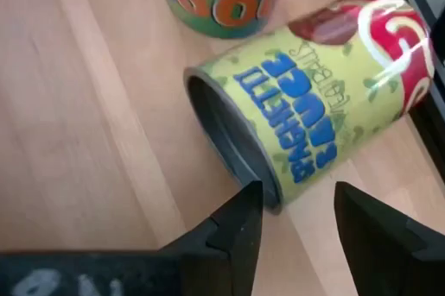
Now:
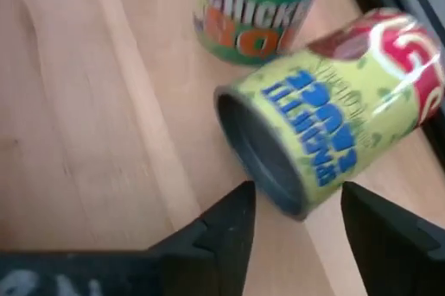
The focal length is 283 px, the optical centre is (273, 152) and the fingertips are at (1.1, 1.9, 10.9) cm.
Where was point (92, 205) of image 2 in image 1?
[48, 180]
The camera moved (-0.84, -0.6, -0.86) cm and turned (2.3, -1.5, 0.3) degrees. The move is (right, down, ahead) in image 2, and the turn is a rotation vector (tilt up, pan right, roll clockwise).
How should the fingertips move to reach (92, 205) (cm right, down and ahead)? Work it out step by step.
Same point in image 1: (48, 180)
Lens distortion: small
Corrected for the turn = (48, 180) rotated by (-2.3, 1.5, -0.3) degrees = (59, 192)
Shift in x = 59 − 92 = -33 px
Pixels from centre = 59 − 273 = -214 px
Depth = (focal length × move right − pixels from centre × move ahead) ÷ shift = (283 × (-0.84) − (-214) × (-0.86)) ÷ (-33) = (-237.72 − 184.04) ÷ (-33) = -421.76 ÷ (-33) = 12.8 cm
Right of the camera ≈ -8.3 cm
Down from the camera ≈ 2.5 cm
From the fingertips = (right, down, depth) − fingertips = (-8.3, 2.5, 12.8) − (1.1, 1.9, 10.9) = (-9.4, 0.6, 1.9) cm
Between the fingers? no
